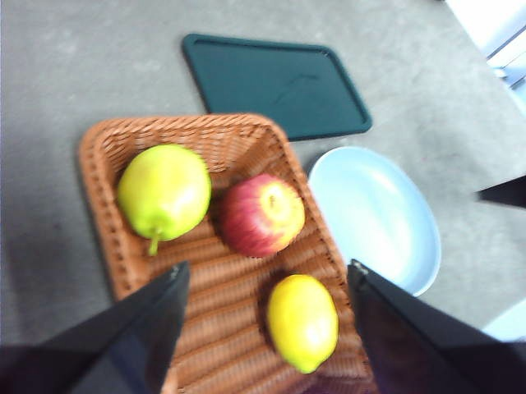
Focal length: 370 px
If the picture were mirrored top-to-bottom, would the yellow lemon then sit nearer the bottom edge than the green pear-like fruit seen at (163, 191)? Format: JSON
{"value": "no"}
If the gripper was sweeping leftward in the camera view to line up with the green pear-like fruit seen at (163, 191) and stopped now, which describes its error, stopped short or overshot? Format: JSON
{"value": "stopped short"}
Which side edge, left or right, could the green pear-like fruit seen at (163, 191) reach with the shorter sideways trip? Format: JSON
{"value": "left"}
